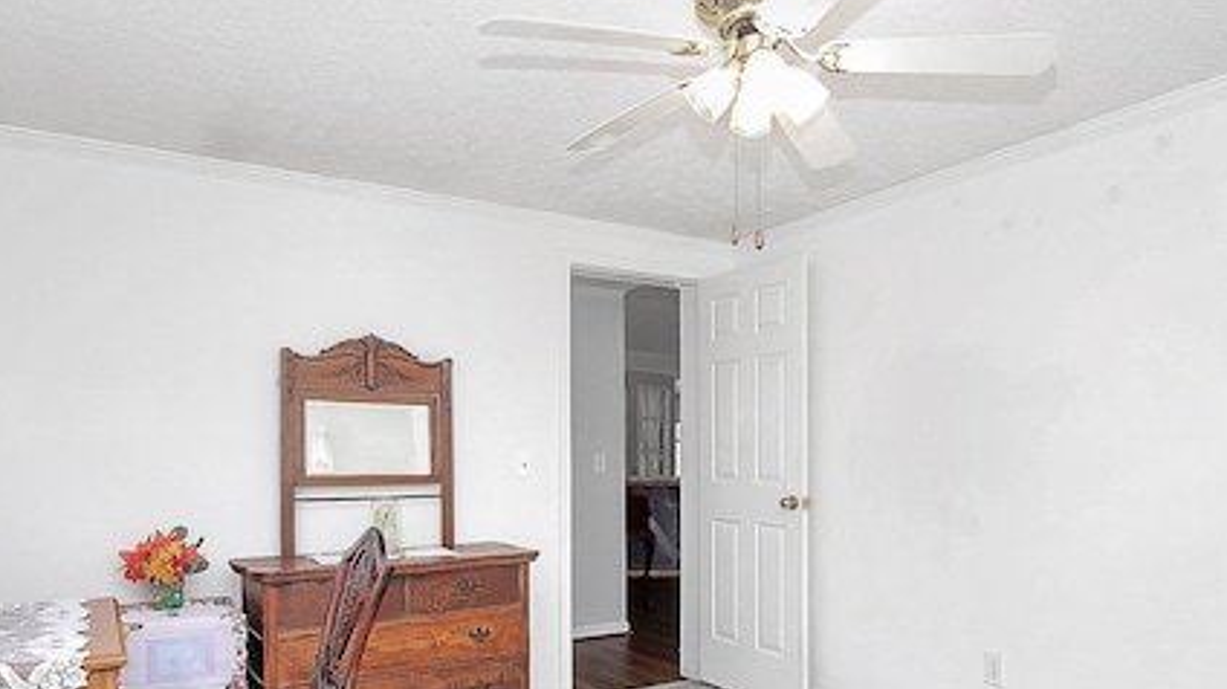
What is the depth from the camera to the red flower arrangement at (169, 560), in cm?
325.0
